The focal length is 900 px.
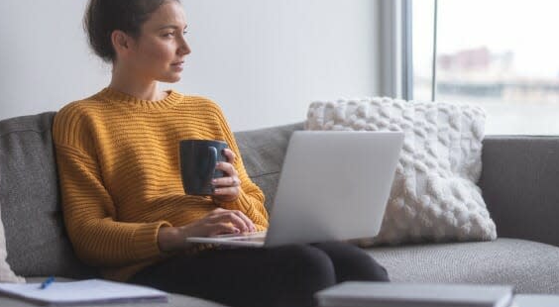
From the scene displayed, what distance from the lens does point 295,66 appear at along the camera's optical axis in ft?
10.4

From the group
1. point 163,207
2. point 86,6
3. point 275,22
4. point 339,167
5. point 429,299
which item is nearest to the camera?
point 429,299

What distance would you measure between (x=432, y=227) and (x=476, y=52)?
1.31m

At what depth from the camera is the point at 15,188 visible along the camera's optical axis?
1891 mm

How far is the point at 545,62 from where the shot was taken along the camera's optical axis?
3.27 m

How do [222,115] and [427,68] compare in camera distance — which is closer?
[222,115]

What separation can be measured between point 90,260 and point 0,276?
0.28 meters

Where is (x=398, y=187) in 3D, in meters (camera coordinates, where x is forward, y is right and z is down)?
(2.32, 0.31, 0.09)

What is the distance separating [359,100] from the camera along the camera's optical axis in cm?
250

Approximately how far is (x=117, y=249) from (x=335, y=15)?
1740mm

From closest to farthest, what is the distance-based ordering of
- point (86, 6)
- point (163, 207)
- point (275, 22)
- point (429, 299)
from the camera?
point (429, 299), point (163, 207), point (86, 6), point (275, 22)

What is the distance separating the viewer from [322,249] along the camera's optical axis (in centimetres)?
172

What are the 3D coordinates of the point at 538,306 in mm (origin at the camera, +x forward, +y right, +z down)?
(1304, 375, 221)

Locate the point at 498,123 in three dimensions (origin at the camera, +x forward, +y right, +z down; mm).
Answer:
(3403, 826, -114)

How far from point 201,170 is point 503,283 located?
78 cm

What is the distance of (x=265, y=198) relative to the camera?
7.81 feet

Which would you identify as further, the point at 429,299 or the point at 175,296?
the point at 175,296

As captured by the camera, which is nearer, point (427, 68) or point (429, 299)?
point (429, 299)

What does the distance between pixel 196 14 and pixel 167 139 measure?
80 cm

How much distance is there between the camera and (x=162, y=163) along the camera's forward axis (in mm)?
2039

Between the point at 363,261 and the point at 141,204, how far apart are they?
54 cm

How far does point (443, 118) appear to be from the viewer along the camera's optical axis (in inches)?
98.8

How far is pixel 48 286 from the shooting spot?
5.36 feet
